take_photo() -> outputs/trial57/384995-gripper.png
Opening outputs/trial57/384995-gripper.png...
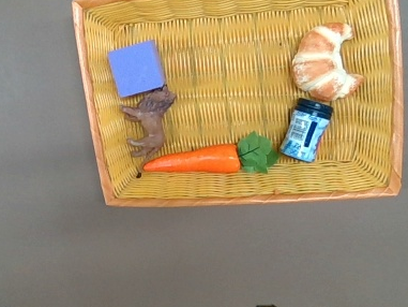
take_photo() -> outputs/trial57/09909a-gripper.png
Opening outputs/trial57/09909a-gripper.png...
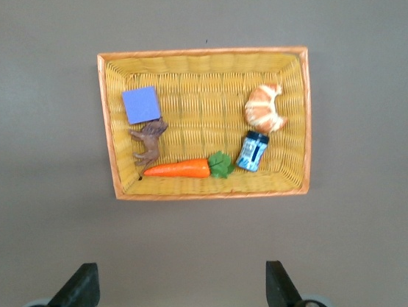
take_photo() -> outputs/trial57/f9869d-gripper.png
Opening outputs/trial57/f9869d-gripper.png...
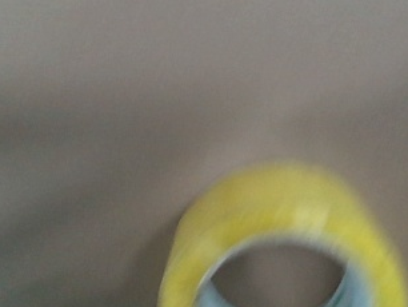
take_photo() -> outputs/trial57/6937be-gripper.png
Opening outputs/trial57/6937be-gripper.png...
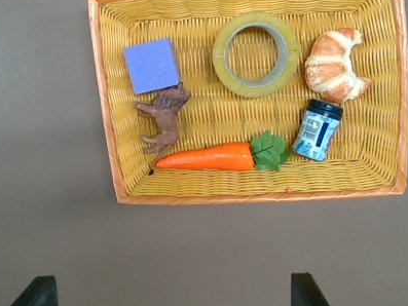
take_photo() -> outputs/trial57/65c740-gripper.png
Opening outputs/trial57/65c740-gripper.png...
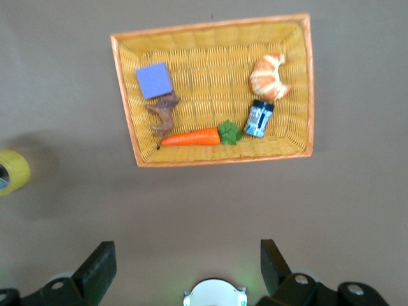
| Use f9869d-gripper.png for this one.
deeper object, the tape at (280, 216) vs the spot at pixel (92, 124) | the spot at pixel (92, 124) |
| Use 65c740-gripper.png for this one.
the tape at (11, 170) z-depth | 0.59 m |
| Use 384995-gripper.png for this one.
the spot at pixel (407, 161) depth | 0.60 m |
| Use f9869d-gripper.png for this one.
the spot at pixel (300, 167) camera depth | 0.24 m |
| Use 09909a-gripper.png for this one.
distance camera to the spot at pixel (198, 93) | 0.60 m |
